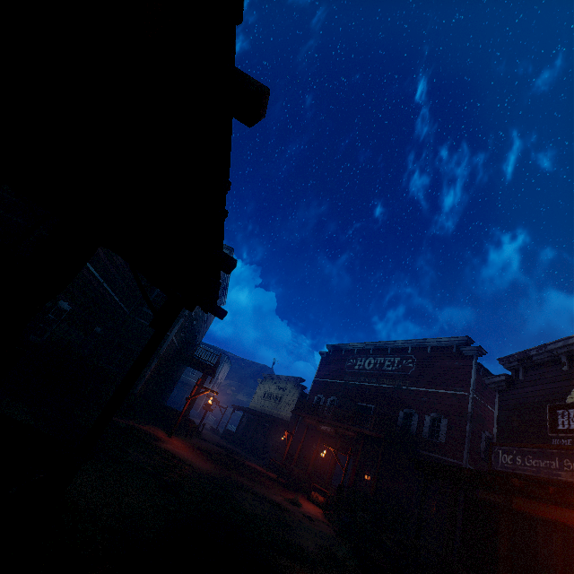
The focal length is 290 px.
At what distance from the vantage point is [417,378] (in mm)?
21312

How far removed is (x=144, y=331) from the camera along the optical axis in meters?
18.0

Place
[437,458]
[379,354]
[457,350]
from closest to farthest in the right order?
[437,458]
[457,350]
[379,354]

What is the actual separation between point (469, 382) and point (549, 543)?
1231 centimetres

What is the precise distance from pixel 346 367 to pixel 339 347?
2.70 meters

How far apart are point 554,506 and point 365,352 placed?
66.5 ft

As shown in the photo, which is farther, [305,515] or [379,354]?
[379,354]

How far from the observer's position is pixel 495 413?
40.6ft

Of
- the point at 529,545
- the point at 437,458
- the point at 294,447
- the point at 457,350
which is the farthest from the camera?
the point at 294,447

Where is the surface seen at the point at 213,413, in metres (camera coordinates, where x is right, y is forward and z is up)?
(-16.15, 63.41, -28.04)

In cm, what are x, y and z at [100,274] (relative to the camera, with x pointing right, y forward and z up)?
(-843, 1301, 55)

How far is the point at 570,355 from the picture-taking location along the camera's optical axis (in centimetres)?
1010

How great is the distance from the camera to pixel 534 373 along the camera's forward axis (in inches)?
444

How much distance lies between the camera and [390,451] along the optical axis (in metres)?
19.7

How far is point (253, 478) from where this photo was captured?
15.4 meters

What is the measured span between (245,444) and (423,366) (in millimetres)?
20208

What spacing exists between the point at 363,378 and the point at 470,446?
9704 mm

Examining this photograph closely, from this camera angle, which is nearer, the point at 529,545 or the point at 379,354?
the point at 529,545

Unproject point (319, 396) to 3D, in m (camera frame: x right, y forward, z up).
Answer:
(3.25, 28.47, -10.90)

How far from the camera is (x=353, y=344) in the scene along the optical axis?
28.5 metres

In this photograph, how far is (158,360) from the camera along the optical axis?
58.9ft

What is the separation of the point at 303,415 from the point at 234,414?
152ft

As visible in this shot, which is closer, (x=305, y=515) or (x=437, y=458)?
(x=305, y=515)
